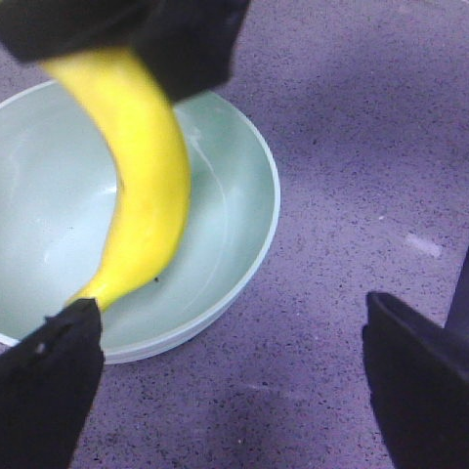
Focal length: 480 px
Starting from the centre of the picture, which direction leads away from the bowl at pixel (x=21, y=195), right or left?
Right.
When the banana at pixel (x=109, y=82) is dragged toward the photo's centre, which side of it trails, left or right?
Left.
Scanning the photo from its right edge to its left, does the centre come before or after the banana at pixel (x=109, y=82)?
Before.
